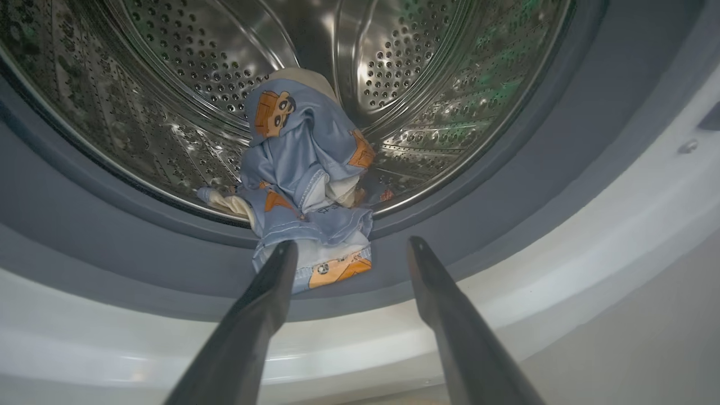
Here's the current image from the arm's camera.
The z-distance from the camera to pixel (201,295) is 17 cm.
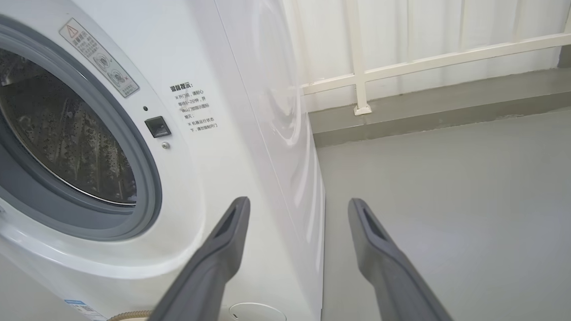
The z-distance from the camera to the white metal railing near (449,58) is 79 cm.
